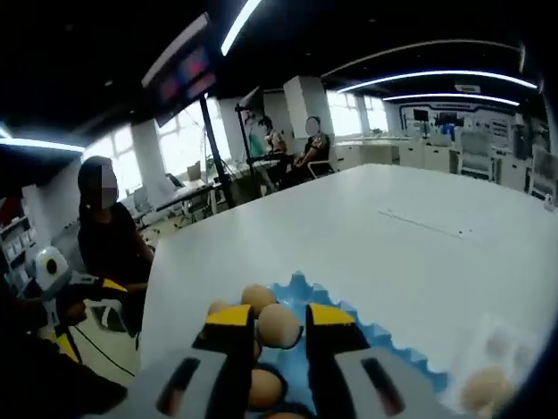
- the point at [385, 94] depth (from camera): 208.2 inches.
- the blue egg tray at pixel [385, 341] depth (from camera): 4.8 inches.
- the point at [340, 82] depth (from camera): 177.2 inches.
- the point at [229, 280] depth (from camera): 12.4 inches.
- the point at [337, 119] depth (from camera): 207.3 inches.
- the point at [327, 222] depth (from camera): 17.7 inches.
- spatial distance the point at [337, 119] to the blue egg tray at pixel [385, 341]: 244.5 inches.
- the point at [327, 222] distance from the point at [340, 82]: 231.2 inches.
